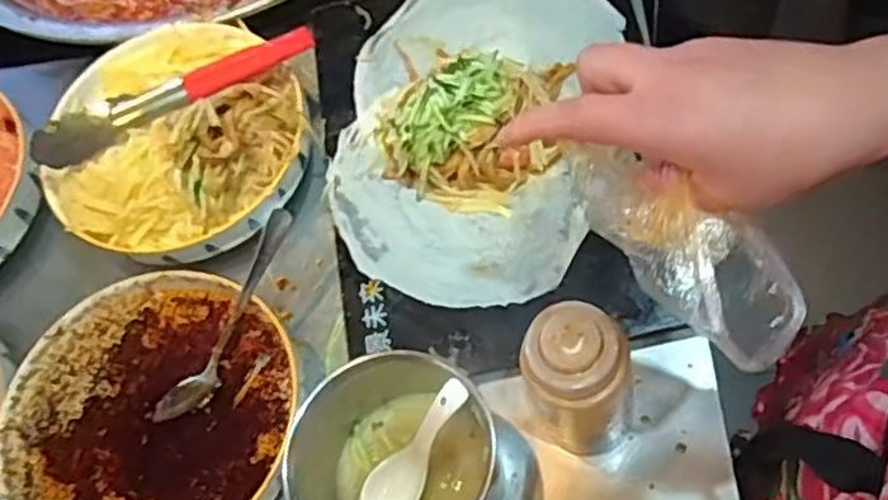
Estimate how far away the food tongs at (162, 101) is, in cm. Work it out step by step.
Edges: (29, 155), (315, 46)
Physical span across the view: about 25.4 cm
Apparent span = sqrt((315 - 29)^2 + (155 - 46)^2) = 306 px
Focal length: about 760 px
Depth = focal length * physical span / apparent span = 760 * 25.4 / 306 = 63.1 cm
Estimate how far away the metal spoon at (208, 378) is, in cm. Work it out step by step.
Edges: (290, 211), (160, 424)
Physical span across the view: about 19.4 cm
Apparent span = sqrt((290 - 160)^2 + (424 - 211)^2) = 250 px
Depth = focal length * physical span / apparent span = 760 * 19.4 / 250 = 59.0 cm
